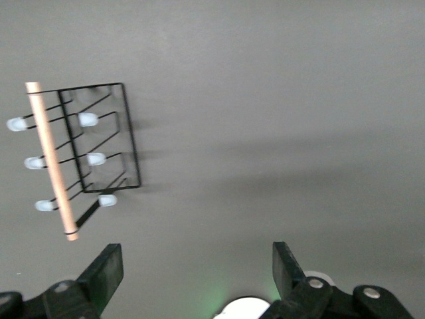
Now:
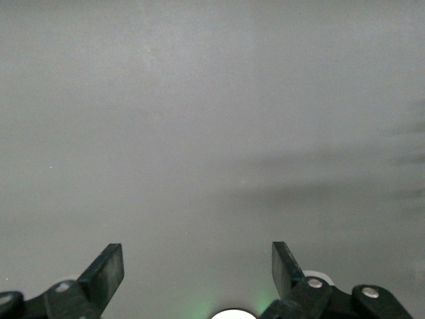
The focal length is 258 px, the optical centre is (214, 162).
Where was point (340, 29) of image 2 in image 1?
[361, 17]
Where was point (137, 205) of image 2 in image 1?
[152, 197]
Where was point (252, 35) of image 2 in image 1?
[273, 23]
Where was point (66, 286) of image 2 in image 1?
on the gripper
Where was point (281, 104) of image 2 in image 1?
[300, 93]
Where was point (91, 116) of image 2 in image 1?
[105, 107]
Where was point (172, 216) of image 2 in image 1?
[189, 208]
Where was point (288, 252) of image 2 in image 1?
on the gripper
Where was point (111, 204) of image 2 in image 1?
[126, 197]
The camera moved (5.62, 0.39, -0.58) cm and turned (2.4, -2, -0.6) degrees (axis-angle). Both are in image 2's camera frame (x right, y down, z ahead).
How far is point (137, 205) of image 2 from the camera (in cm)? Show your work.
In image 1: (152, 197)
Lens distortion: small
Without the rotation = (152, 197) rotated by (-2.4, 2, 0.6) degrees = (161, 207)
Disparity in x = 161 - 137 = 24 px
Pixels from centre = 161 - 214 = -53 px
Depth = (focal length * move right - pixels from centre * move ahead) / disparity = (258 * 5.62 - (-53) * (-0.58)) / 24 = (1449.96 - 30.74) / 24 = 1419.22 / 24 = 59.1 cm
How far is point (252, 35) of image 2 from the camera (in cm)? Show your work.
In image 1: (273, 23)
Lens distortion: small
Without the rotation = (273, 23) rotated by (-2.4, 2, 0.6) degrees = (283, 36)
Disparity in x = 283 - 252 = 31 px
Pixels from centre = 283 - 214 = 69 px
Depth = (focal length * move right - pixels from centre * move ahead) / disparity = (258 * 5.62 - 69 * (-0.58)) / 31 = (1449.96 - (-40.02)) / 31 = 1489.98 / 31 = 48.1 cm
